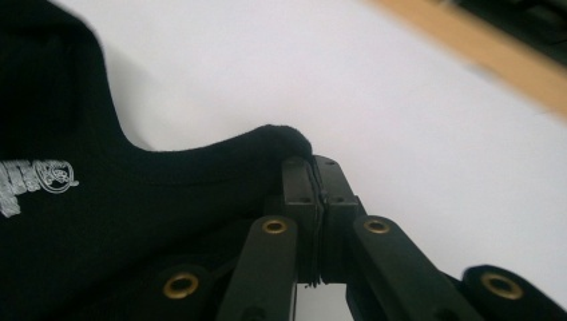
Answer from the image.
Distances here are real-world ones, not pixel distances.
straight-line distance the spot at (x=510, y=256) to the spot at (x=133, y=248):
19.8 cm
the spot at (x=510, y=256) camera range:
16.6 cm
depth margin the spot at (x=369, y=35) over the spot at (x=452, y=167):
4.7 cm
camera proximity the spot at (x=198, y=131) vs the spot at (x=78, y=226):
the spot at (x=78, y=226)
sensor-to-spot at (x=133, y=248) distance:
10.9 cm
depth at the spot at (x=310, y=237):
8.3 cm
